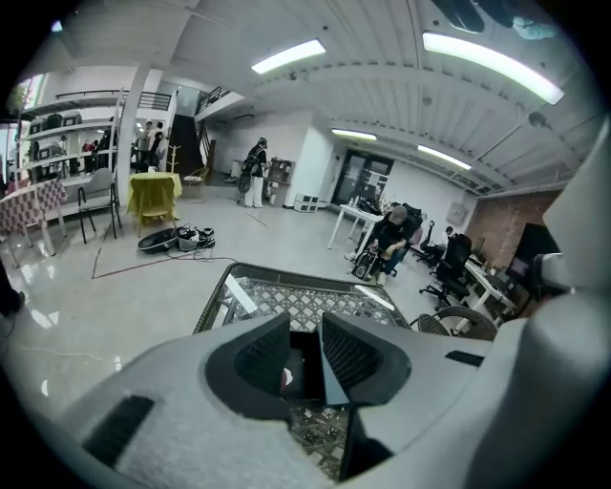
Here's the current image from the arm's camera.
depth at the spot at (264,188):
404 cm
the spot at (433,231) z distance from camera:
374 cm
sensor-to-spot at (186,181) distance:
241 cm
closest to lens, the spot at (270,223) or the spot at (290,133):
The spot at (270,223)
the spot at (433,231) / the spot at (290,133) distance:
530 cm
